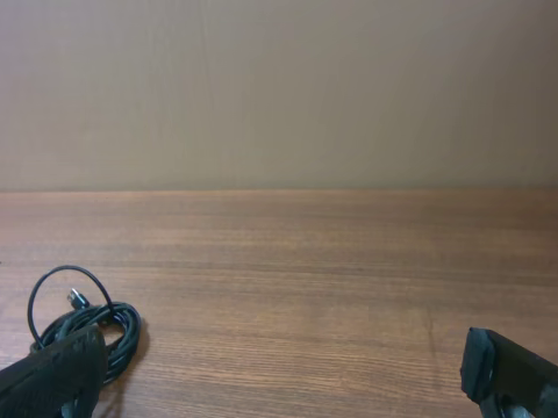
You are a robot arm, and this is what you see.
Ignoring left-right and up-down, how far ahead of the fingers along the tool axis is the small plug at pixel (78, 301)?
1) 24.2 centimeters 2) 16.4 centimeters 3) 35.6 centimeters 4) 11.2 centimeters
1

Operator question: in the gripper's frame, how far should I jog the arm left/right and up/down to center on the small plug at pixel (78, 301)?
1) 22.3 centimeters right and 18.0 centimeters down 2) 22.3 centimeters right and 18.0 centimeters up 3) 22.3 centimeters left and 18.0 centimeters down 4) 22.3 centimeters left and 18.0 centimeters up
3

